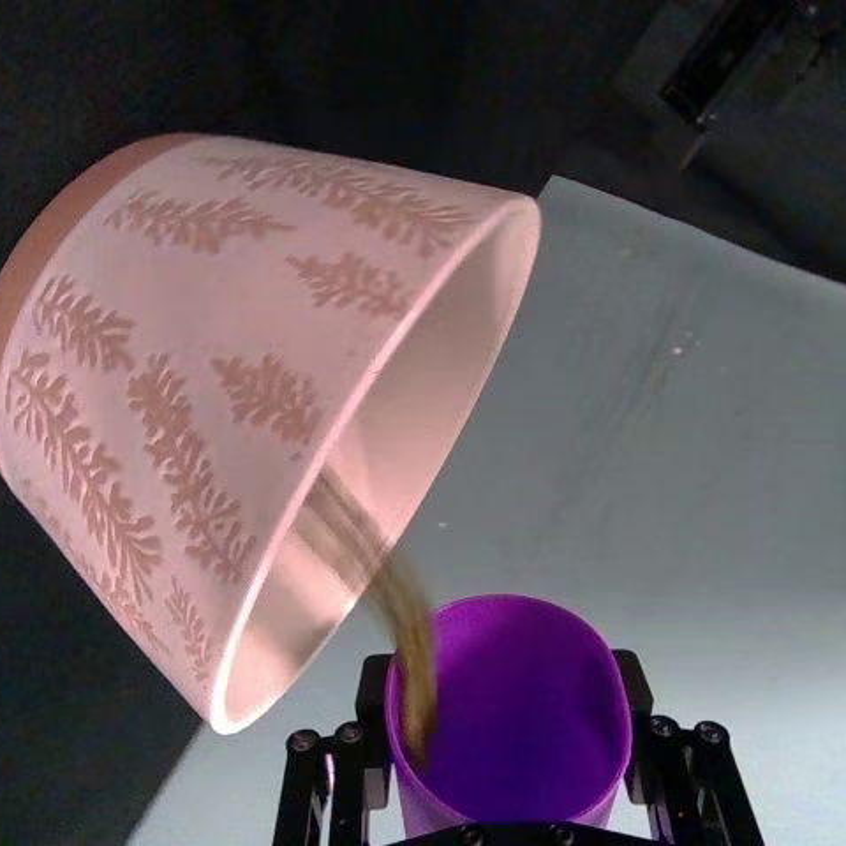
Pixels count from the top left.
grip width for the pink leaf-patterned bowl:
0.092m.
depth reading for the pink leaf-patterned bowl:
0.107m.
